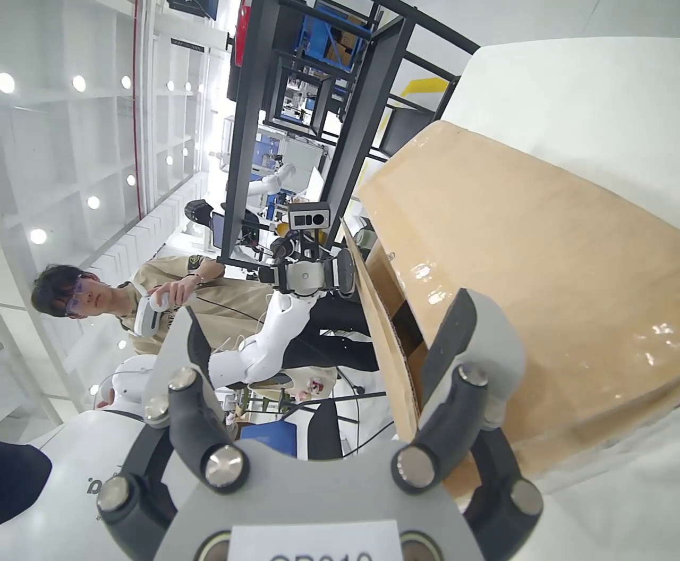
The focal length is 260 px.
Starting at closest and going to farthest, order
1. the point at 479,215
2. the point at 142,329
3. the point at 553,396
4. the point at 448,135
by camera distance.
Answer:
the point at 553,396 → the point at 479,215 → the point at 448,135 → the point at 142,329

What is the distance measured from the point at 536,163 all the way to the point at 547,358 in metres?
0.127

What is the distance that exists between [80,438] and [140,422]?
3.39 inches

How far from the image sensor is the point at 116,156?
4.235m

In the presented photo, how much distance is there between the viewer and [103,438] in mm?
385

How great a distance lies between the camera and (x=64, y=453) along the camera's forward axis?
0.353m

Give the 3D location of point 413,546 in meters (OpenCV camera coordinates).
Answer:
(0.016, 0.051, 0.048)

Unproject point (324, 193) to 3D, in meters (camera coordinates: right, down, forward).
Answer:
(-0.029, -0.354, 1.027)

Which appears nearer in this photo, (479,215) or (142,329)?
(479,215)

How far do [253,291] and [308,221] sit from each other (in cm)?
75.2

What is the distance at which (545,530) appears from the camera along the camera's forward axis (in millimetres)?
235

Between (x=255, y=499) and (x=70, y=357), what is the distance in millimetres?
5192

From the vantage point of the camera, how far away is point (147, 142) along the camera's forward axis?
4444mm

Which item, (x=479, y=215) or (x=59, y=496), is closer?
(x=479, y=215)

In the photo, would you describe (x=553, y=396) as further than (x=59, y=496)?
No

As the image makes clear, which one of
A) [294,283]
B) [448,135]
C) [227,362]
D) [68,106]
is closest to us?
[448,135]

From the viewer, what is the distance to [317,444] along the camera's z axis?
117.4cm

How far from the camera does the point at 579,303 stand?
0.118 meters

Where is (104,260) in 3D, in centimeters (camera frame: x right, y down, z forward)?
(-369.9, -37.1, 407.1)

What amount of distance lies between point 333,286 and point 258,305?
74.5 cm

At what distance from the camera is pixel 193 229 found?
5.219 meters

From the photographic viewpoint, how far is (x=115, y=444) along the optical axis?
1.259 feet

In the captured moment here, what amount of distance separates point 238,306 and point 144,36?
5.363 m
